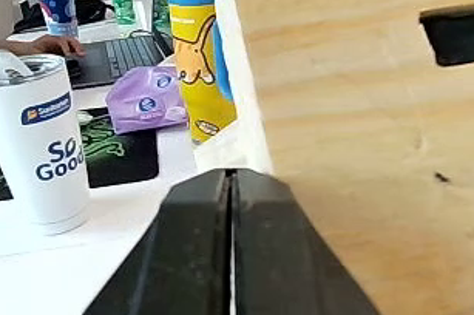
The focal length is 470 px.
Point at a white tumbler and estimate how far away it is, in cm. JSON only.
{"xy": [22, 94], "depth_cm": 41.3}
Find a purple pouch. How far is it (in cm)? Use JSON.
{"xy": [142, 101], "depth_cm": 67.7}
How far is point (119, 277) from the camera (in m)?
0.065
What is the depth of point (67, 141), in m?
0.455
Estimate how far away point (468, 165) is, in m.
0.095
